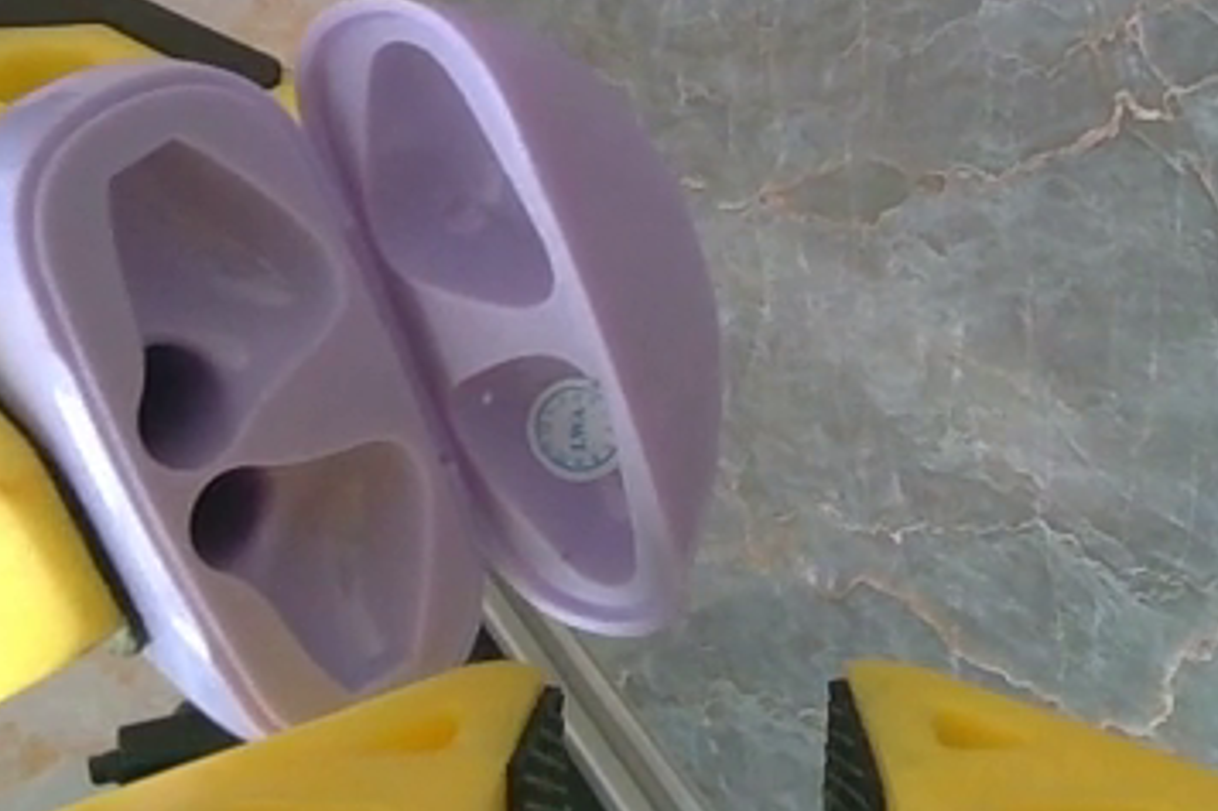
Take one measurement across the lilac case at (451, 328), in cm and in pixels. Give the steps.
Real size ≈ 4.5 cm
Opposite edges: (38, 439), (703, 261)
Apparent size = √((703 - 38)² + (439 - 261)²) = 688 px
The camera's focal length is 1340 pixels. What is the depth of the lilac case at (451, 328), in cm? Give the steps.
Depth = focal length · real size / apparent size = 1340 · 4.5 / 688 = 8.8 cm
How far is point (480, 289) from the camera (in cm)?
9.2
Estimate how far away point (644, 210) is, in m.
0.088
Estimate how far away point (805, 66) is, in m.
0.357
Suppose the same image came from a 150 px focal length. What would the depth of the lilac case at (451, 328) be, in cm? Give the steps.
Depth = focal length · real size / apparent size = 150 · 4.5 / 688 = 1.0 cm
